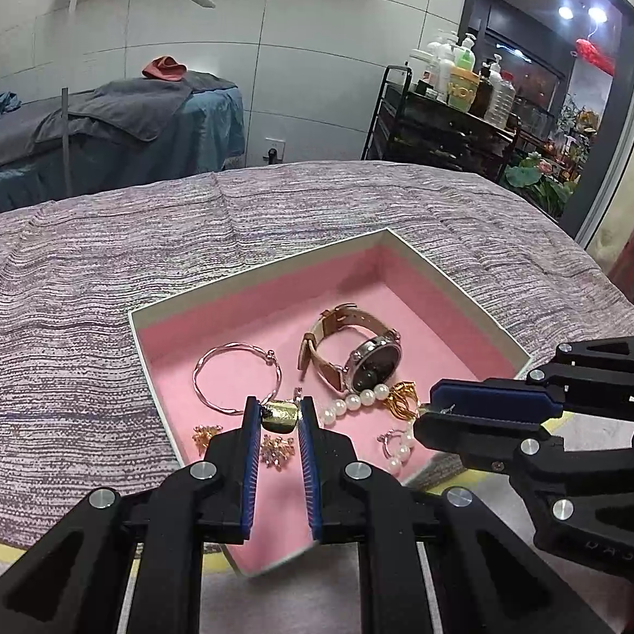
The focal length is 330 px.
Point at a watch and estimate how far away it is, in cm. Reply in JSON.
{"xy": [372, 363], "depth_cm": 18.2}
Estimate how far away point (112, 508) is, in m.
0.062
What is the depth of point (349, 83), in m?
1.022
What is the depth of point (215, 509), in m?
0.069
